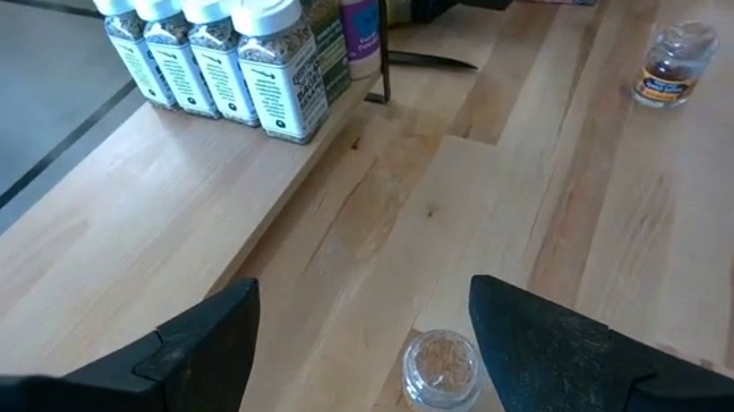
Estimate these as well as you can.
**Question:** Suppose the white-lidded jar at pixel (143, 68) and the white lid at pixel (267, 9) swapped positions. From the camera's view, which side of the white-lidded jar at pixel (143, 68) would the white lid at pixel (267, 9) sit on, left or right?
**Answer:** left

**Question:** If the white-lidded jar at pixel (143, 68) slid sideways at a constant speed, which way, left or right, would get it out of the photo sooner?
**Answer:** left

